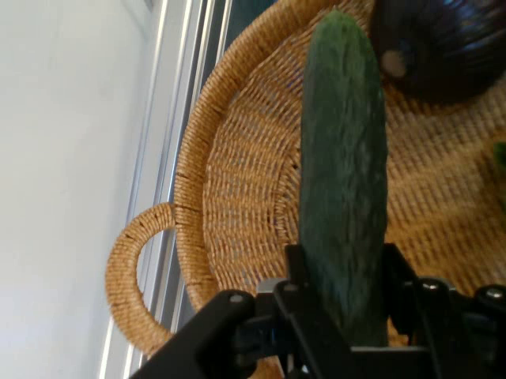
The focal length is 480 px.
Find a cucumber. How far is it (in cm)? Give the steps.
Position in the image: (344, 174)
Endpoints: (301, 178), (386, 178)
Apparent size = 386 − 301 = 85 px
Physical size ≈ 2.9 cm
Depth = focal length × physical size ÷ apparent size = 480 × 2.9 ÷ 85 = 16.4 cm
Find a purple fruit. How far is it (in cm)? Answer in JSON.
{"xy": [443, 47], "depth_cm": 24.4}
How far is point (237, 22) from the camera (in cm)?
42.8
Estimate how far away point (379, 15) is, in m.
0.26
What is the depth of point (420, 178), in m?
0.31
